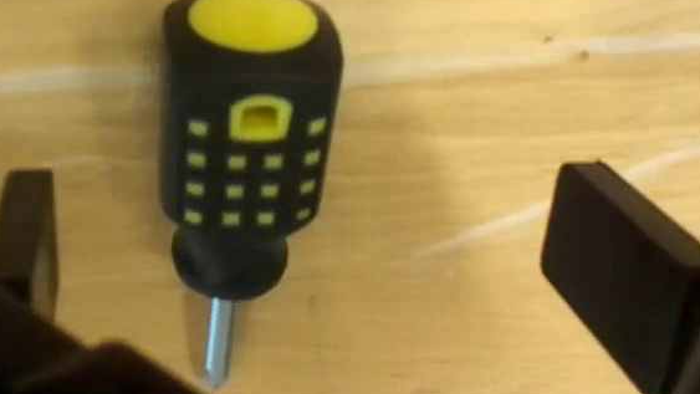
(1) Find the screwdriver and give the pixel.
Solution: x=250, y=136
